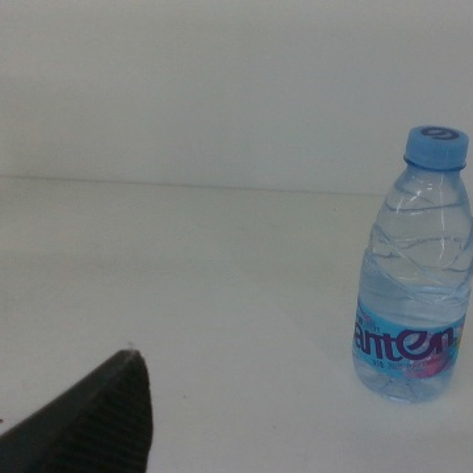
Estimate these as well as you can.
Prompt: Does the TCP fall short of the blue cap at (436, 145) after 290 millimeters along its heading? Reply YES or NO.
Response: NO

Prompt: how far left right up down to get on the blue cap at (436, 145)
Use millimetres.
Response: 62 millimeters right, 9 millimeters up

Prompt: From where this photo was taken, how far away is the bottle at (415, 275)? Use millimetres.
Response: 331 millimeters

